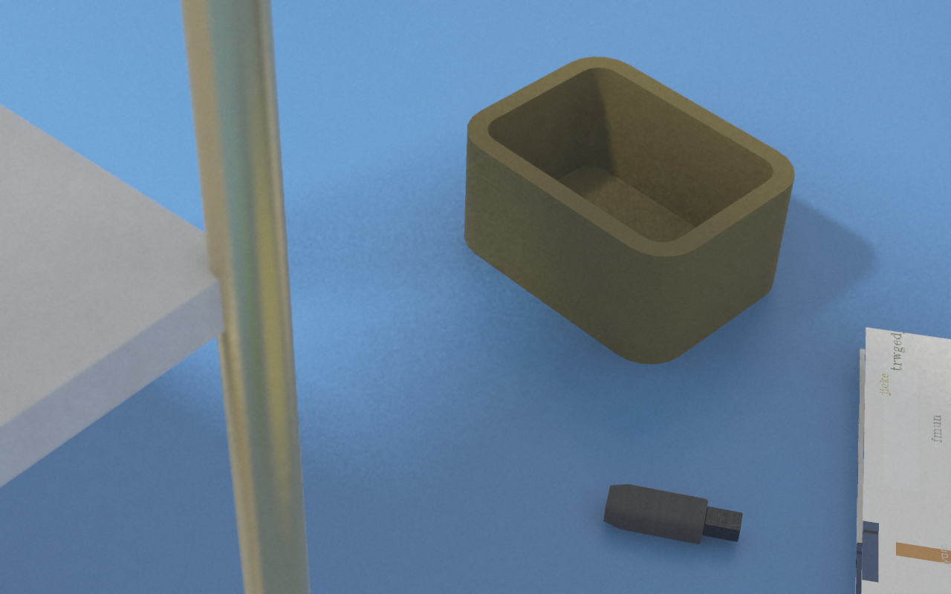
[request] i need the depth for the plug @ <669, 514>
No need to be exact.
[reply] 55 cm
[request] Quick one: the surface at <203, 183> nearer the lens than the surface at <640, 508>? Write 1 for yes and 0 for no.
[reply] 1
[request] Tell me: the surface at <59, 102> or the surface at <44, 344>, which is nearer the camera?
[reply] the surface at <44, 344>
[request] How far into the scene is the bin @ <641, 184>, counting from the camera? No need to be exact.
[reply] 69 cm
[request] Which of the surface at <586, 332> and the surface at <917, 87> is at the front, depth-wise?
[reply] the surface at <586, 332>
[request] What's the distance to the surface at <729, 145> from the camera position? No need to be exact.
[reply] 64 cm
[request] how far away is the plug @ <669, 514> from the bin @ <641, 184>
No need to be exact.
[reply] 18 cm
